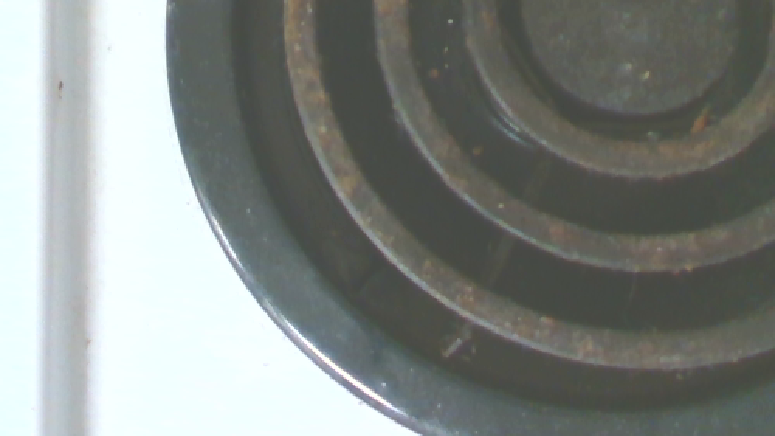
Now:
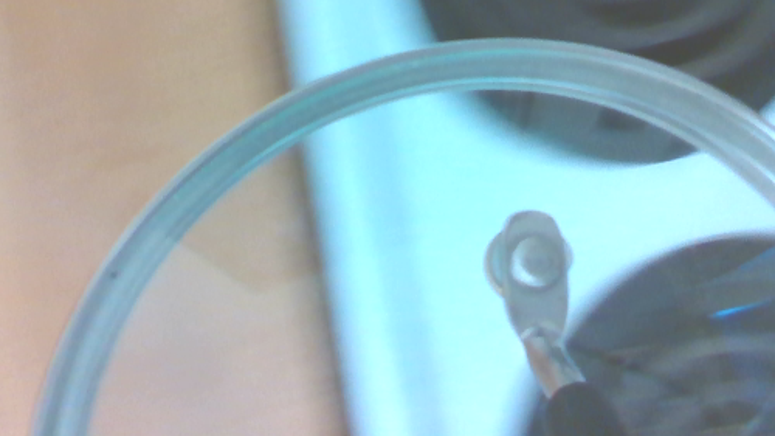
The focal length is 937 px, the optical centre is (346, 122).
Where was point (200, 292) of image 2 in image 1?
out of view
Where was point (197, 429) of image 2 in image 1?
out of view
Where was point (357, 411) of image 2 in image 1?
out of view
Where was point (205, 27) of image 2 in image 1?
out of view
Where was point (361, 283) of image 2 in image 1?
out of view
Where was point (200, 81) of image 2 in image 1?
out of view
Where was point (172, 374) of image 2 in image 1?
out of view
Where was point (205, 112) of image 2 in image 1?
out of view
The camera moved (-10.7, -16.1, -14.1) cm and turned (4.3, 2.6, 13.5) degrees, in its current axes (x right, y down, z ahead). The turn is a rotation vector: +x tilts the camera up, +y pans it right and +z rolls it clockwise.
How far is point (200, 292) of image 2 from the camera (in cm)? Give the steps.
Match in image 1: out of view, so can't triangulate
Depth: about 36.0 cm
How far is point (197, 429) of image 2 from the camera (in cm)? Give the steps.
Match in image 1: out of view, so can't triangulate
Depth: about 35.4 cm
